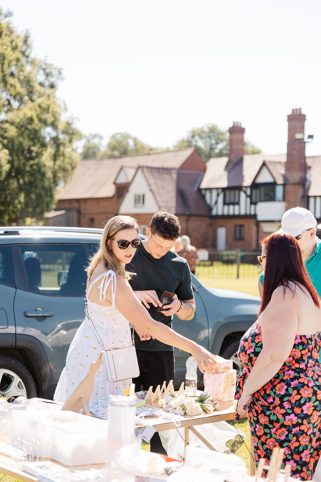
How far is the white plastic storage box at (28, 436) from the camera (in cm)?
232.6
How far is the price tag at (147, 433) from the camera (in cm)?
273.4
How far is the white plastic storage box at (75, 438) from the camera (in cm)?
219.5
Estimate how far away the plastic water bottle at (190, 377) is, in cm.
383.4
